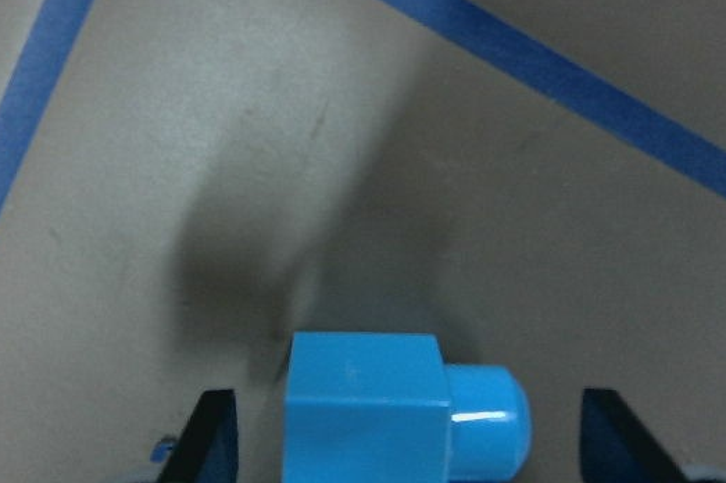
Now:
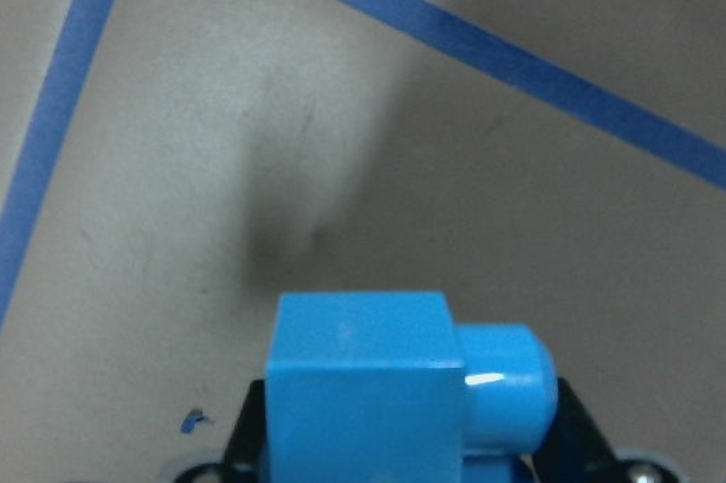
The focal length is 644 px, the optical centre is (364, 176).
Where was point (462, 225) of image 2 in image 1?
[481, 250]
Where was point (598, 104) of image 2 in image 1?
[643, 126]
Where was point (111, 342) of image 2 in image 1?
[78, 357]
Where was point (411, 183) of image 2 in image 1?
[428, 201]
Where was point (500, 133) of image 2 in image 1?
[531, 151]
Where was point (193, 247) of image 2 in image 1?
[178, 257]
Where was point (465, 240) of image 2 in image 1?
[483, 267]
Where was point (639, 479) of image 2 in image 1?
on the gripper
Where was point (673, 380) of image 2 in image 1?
[697, 433]
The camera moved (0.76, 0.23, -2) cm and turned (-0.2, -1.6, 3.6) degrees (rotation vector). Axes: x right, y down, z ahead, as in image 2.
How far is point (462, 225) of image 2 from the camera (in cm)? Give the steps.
In image 1: (481, 250)
Lens distortion: small
Corrected for the turn = (481, 250) rotated by (0.2, 1.6, -3.6) degrees = (504, 240)
Parallax in x = 504 - 462 = 42 px
Pixels from centre = 504 - 364 = 140 px
Depth = (focal length * move right - pixels from centre * move ahead) / parallax = (644 * 0.76 - 140 * (-2)) / 42 = (489.44 - (-280)) / 42 = 769.44 / 42 = 18.3 cm
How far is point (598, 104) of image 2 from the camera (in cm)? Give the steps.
In image 1: (643, 126)
Lens distortion: small
Corrected for the turn = (643, 126) rotated by (0.2, 1.6, -3.6) degrees = (661, 105)
Parallax in x = 661 - 598 = 63 px
Pixels from centre = 661 - 364 = 297 px
Depth = (focal length * move right - pixels from centre * move ahead) / parallax = (644 * 0.76 - 297 * (-2)) / 63 = (489.44 - (-594)) / 63 = 1083.44 / 63 = 17.2 cm
